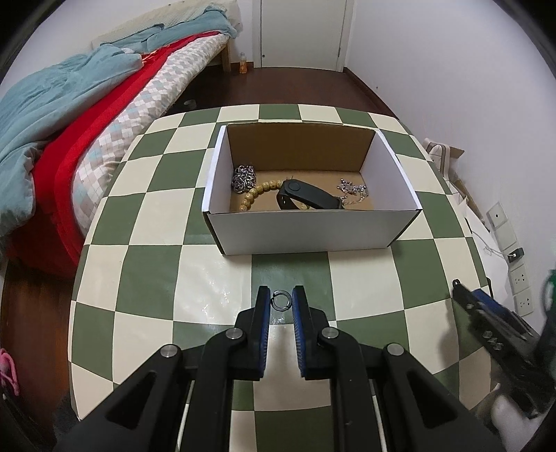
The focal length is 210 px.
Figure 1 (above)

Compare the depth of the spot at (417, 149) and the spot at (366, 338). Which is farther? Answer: The spot at (417, 149).
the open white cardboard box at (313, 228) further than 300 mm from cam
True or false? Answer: False.
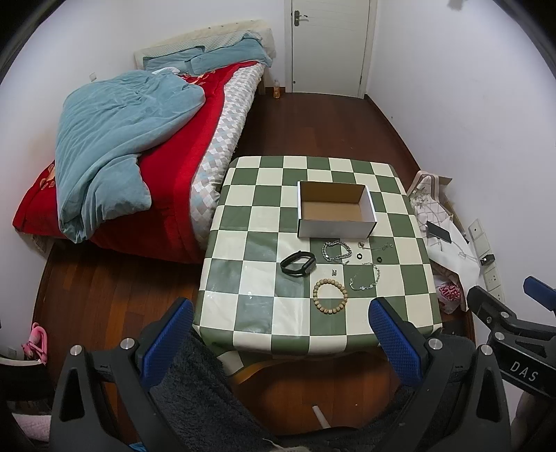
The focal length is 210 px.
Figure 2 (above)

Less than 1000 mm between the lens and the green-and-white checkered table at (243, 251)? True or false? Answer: True.
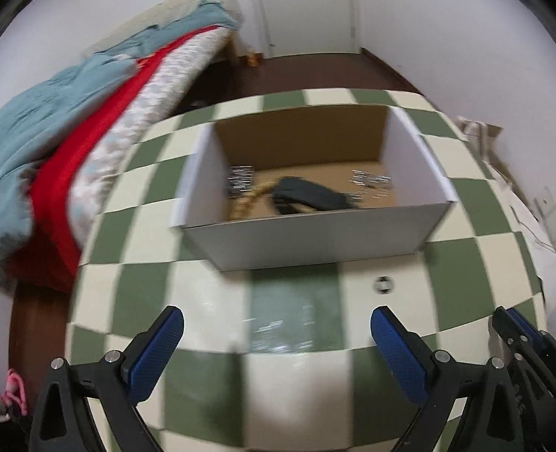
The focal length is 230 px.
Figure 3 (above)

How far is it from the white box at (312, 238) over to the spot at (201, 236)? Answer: About 68 mm.
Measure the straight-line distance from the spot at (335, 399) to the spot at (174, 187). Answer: About 268 mm.
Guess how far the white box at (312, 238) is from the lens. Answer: About 142 mm.
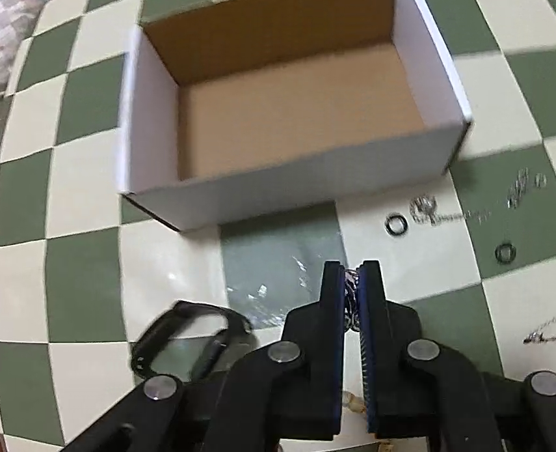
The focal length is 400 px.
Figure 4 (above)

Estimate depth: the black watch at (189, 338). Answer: About 234 mm.
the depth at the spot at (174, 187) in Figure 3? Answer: About 252 mm.
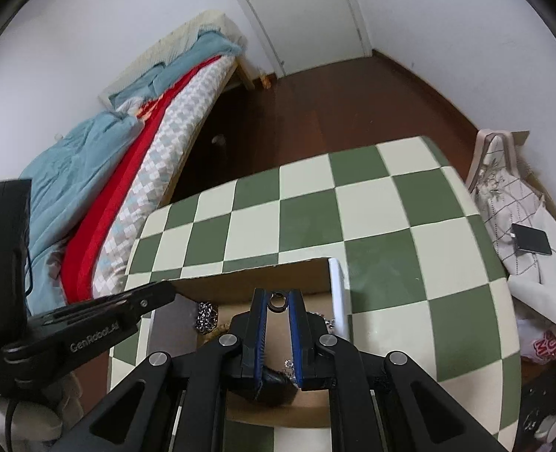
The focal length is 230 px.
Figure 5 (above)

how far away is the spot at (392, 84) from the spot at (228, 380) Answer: About 1649 mm.
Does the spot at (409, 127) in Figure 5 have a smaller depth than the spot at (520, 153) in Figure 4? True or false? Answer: False.
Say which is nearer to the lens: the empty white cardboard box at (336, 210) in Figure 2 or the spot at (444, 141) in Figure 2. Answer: The empty white cardboard box at (336, 210) in Figure 2.
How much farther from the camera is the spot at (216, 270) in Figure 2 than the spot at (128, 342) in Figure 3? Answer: 297 mm.
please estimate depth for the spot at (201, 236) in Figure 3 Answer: About 136 mm.
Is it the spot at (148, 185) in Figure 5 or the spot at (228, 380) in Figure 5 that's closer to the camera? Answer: The spot at (228, 380) in Figure 5.
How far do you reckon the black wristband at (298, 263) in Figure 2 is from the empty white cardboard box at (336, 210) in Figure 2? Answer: About 183 mm.
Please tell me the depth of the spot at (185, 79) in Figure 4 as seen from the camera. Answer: About 275 mm.
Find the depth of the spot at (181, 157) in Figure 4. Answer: About 265 mm.
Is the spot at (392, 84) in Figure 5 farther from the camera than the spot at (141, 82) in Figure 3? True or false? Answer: True.
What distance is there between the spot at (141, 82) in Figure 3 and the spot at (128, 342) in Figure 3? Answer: About 702 mm.
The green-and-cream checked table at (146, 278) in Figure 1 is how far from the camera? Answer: About 184 mm.
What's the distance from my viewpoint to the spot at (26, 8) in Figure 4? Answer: About 399 mm.
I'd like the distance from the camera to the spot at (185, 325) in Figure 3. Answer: About 162 mm.
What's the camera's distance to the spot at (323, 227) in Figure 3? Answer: About 130 mm.
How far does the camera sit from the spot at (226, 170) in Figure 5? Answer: About 1184 mm.
